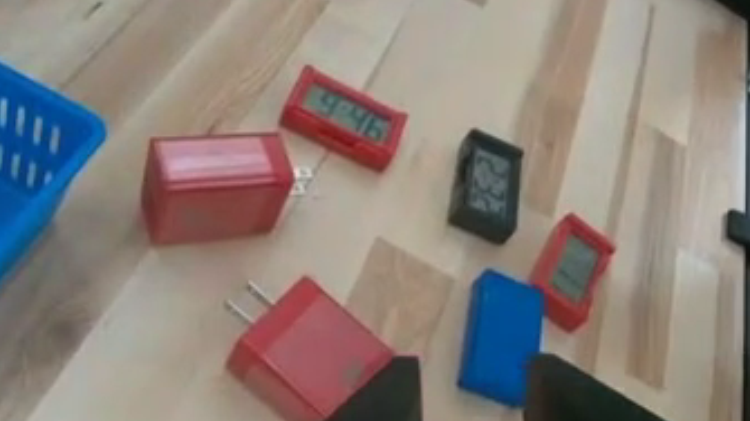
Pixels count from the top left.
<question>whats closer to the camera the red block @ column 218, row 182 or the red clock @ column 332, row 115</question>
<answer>The red block</answer>
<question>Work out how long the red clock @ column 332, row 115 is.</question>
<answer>Roughly 6.1 cm</answer>
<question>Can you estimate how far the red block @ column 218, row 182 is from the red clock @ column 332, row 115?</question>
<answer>Roughly 10.7 cm</answer>
